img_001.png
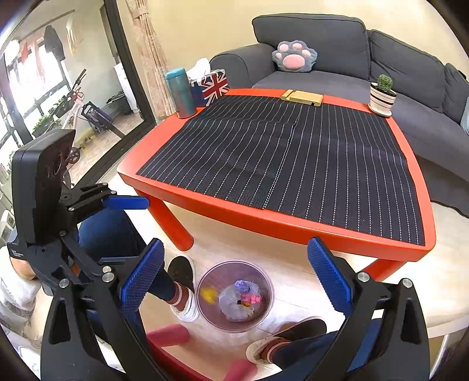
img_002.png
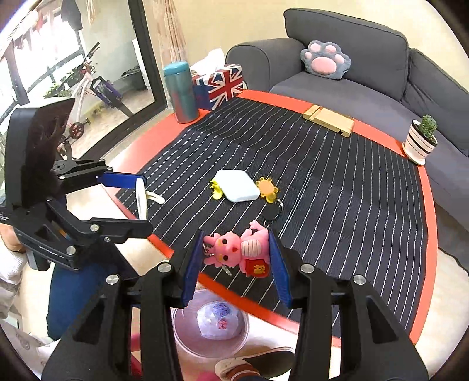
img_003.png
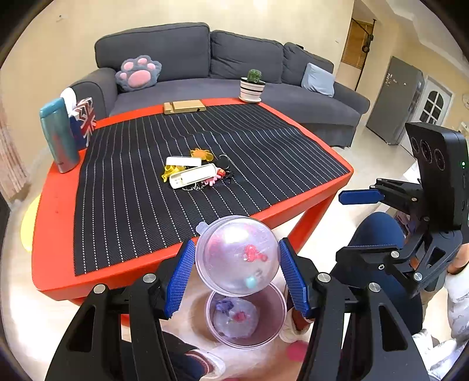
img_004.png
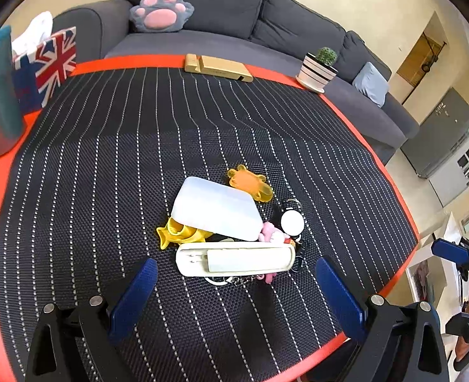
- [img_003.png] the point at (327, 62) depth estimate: 1327 millimeters
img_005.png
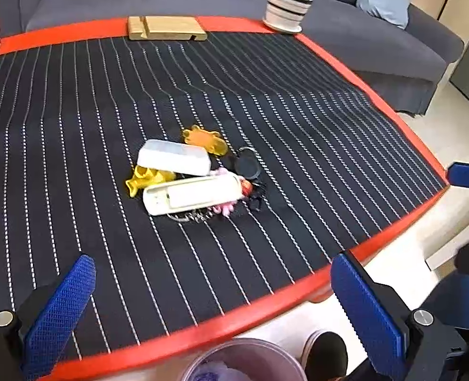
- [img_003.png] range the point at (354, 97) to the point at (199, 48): 1474 millimeters
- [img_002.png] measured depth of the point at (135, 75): 1964 millimeters
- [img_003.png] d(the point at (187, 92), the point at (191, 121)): 455 millimeters
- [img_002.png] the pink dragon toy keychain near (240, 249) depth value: 109 millimeters
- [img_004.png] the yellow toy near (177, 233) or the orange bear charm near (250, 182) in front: the yellow toy
